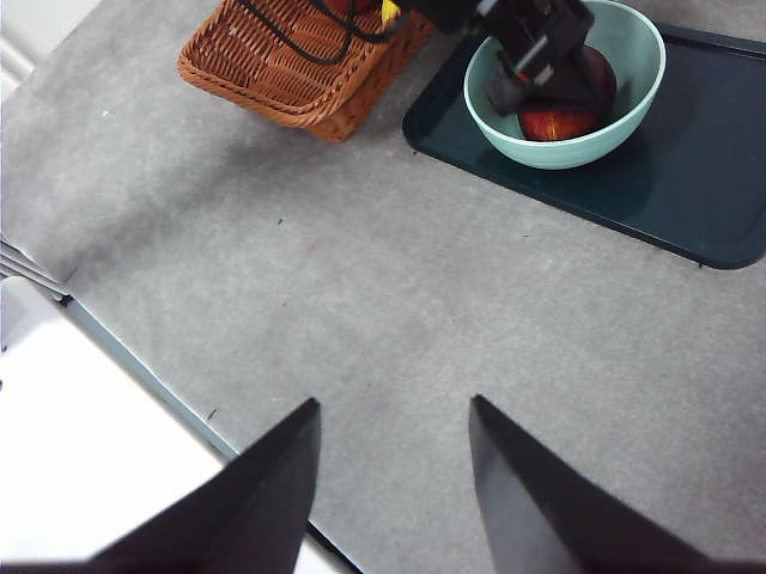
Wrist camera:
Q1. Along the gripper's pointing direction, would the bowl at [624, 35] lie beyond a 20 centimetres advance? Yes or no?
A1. yes

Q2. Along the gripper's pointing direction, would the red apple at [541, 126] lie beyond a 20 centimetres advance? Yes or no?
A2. yes

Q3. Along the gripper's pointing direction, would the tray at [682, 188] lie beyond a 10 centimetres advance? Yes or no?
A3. yes

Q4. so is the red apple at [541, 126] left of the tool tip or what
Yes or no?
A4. no

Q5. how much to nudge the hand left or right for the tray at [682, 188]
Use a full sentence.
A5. The left-right offset of the tray at [682, 188] with respect to the end effector is 7.0 inches right.

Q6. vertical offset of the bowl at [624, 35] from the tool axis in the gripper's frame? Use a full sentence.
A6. For the arm to point straight at the bowl at [624, 35], its up/down shift in gripper coordinates is 3.8 inches up.

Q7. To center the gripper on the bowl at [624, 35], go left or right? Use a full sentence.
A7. To line up with the bowl at [624, 35], the gripper must shift right.

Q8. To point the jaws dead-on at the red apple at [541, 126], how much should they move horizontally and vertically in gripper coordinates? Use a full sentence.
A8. The in-plane displacement from the gripper axis to the red apple at [541, 126] amounts to 3.7 inches right and 1.7 inches up.

